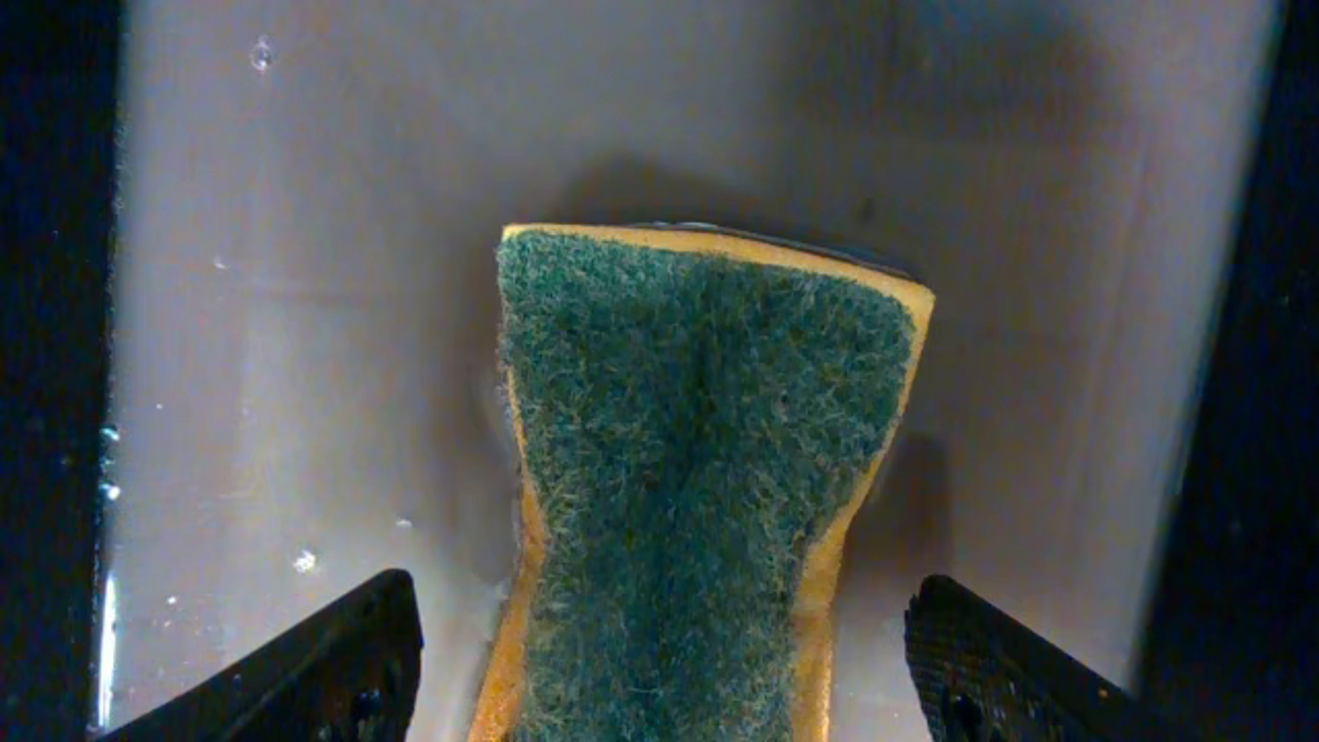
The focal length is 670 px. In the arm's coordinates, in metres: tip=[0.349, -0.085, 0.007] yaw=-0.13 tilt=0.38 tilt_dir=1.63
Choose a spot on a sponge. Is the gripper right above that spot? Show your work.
Sponge: at (701, 454)
Going straight down, the gripper lands at: (659, 609)
Error right in the picture ~ 0.006 m
Error up in the picture ~ 0.024 m
Picture right, in the arm's axes = (cos(yaw), sin(yaw)) = (cos(-0.13), sin(-0.13)) = (0.992, -0.130)
Picture up, in the arm's axes = (-sin(yaw), cos(yaw)) = (0.130, 0.992)
Move = error right * picture right + error up * picture up = 0.006 * (0.992, -0.130) + 0.024 * (0.130, 0.992) = (0.009, 0.023) m
Target = tip + move = (0.349, -0.085) + (0.009, 0.023) = (0.358, -0.062) m
Distance to move = sqrt(0.009**2 + 0.023**2) = 0.025 m
Lined up (within 0.02 m)? 0.025 >= 0.02, so no
